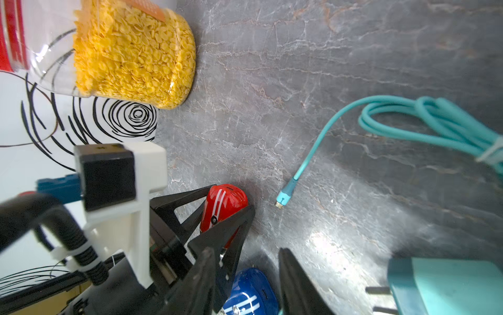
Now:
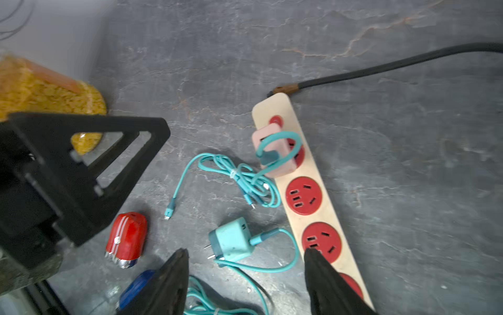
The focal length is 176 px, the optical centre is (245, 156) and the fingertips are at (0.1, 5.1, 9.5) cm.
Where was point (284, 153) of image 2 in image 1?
out of view
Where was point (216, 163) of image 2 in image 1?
[424, 117]
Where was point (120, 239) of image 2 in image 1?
[218, 218]
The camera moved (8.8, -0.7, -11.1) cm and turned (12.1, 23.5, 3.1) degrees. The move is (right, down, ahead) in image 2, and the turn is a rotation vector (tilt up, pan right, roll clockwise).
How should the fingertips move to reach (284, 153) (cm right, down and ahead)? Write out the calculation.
Match in image 1: out of view, so can't triangulate
Estimated depth: about 14.6 cm
Right of the camera = (x - centre x) * depth / focal length = (284 - 245) * 14.6 / 176 = 3.2 cm
Down from the camera = (y - centre y) * depth / focal length = (153 - 156) * 14.6 / 176 = -0.2 cm
Offset = (right, down, depth) - fingertips = (3.2, -0.2, 14.6) - (0.1, 5.1, 9.5) = (3.1, -5.3, 5.1) cm
Between the fingers? no
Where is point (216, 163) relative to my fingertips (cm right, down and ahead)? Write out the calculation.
Match in image 1: (424, 117)
Lens distortion: small
Corrected for the turn = (424, 117) rotated by (-12.1, -23.5, -3.1) degrees = (313, 154)
Shift in x = 313 - 216 = 97 px
Pixels from centre = 313 - 245 = 68 px
Depth = (focal length * move right - pixels from centre * move ahead) / shift = (176 * 8.8 - 68 * (-11.1)) / 97 = (1548.8 - (-754.8)) / 97 = 2303.6 / 97 = 23.7 cm
Right of the camera: about -4.0 cm
Down from the camera: about 0.8 cm
Offset = (right, down, depth) - fingertips = (-4.0, 0.8, 23.7) - (0.1, 5.1, 9.5) = (-4.1, -4.3, 14.2) cm
Between the fingers? no
